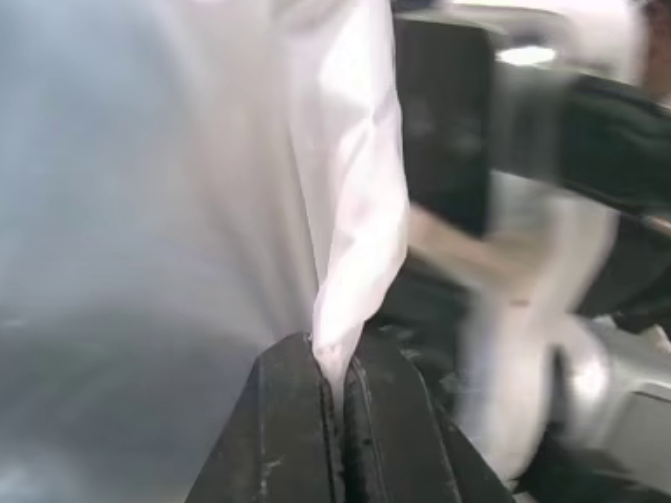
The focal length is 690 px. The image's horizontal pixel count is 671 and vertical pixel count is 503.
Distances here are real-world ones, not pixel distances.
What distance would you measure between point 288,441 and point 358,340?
1.9 cm

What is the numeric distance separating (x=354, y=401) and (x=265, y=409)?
10 millimetres

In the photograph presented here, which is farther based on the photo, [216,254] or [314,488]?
[216,254]

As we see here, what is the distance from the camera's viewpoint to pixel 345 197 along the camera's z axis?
89 millimetres

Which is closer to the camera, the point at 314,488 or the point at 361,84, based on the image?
the point at 314,488

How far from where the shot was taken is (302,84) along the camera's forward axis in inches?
3.61

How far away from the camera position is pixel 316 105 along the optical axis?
9.1 centimetres

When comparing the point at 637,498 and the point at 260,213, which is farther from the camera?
the point at 637,498

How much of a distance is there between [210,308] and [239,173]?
2.0 cm

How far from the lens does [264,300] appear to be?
101 millimetres

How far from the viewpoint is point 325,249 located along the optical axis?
3.67 inches

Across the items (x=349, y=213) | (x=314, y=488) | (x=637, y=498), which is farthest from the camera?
(x=637, y=498)

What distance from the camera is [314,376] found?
0.078 metres

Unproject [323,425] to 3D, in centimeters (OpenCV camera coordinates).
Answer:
(-0.1, 1.8, 7.1)

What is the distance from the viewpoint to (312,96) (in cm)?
9.1

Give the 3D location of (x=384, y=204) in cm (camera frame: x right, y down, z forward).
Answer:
(0.6, -0.6, 8.8)

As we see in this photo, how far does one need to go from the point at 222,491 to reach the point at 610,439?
184 millimetres

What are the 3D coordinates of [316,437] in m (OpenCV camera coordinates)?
(-0.002, 0.019, 0.069)

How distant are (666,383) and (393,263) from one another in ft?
0.555

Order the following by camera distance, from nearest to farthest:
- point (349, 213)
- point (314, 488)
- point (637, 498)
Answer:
point (314, 488) < point (349, 213) < point (637, 498)

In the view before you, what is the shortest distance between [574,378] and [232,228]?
14.4 cm

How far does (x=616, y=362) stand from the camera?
0.218 meters

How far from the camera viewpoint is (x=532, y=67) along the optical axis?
13.6 centimetres
